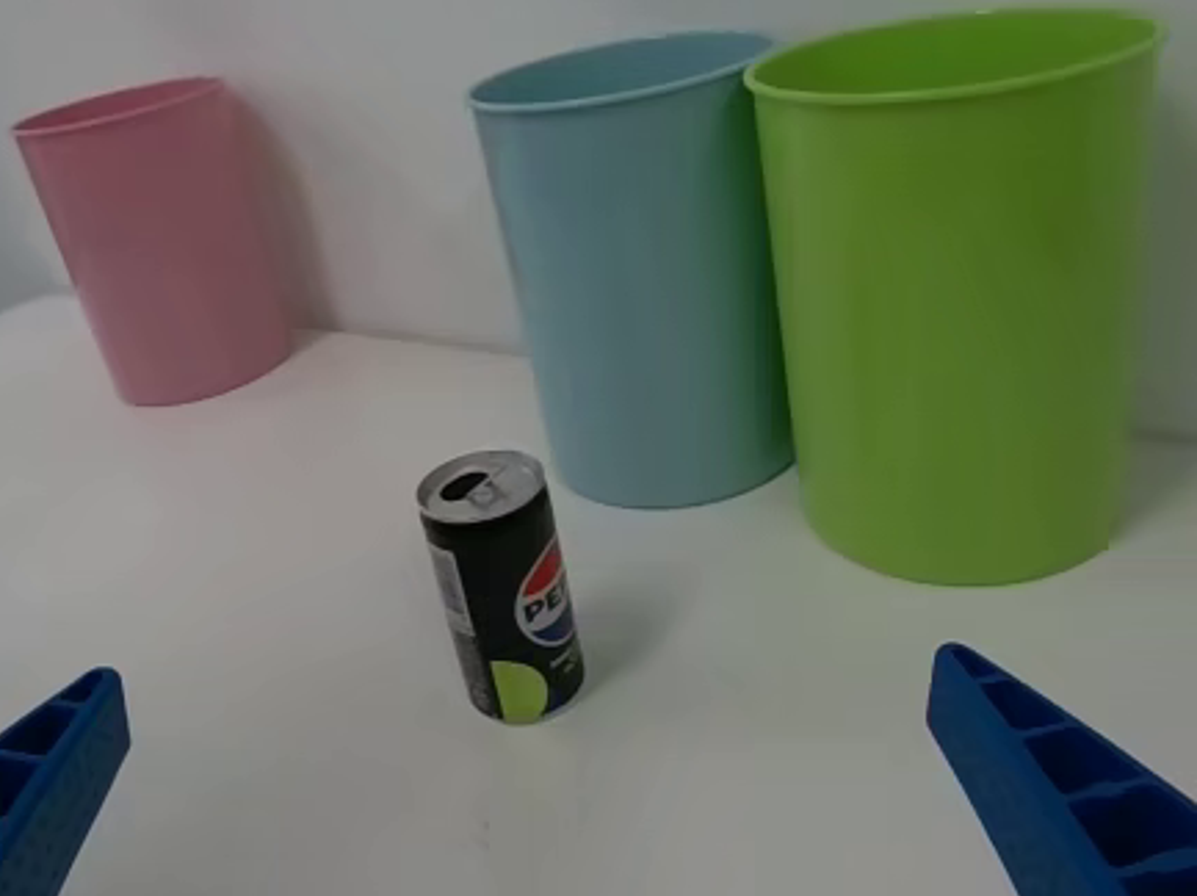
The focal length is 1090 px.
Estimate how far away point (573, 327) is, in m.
0.55
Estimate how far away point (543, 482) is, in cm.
42.7
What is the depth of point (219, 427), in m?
0.79
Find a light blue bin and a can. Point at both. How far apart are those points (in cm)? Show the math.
Light blue bin: pixel (639, 275), depth: about 52.3 cm
Can: pixel (504, 590), depth: about 42.5 cm
Gap in the image plane: about 14.7 cm
Depth gap = 52.3 - 42.5 = 9.8 cm
Straight-line distance = sqrt(gap in the image plane^2 + depth gap^2) = sqrt(14.7^2 + 9.8^2) = 17.7 cm
